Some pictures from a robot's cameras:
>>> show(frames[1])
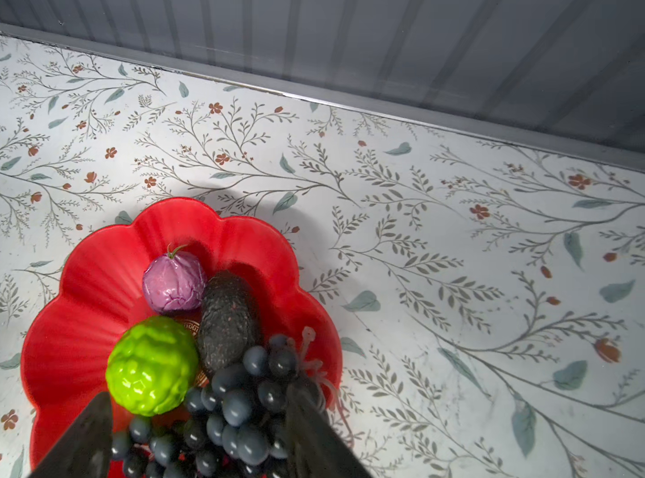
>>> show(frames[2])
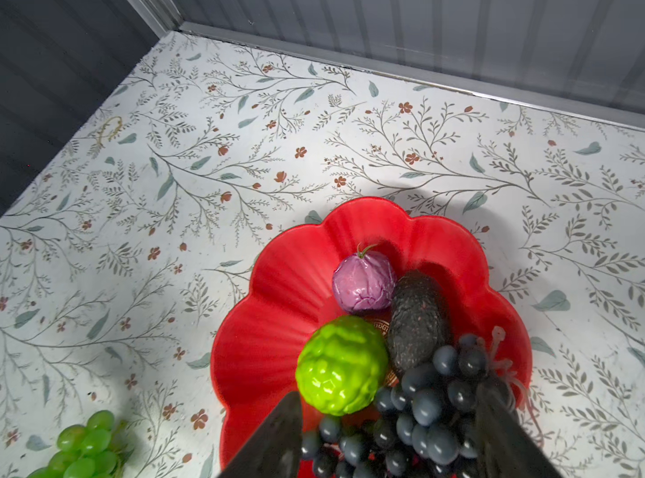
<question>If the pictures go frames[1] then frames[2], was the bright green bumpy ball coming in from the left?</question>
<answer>Yes.</answer>
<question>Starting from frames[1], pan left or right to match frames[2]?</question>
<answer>Left.</answer>
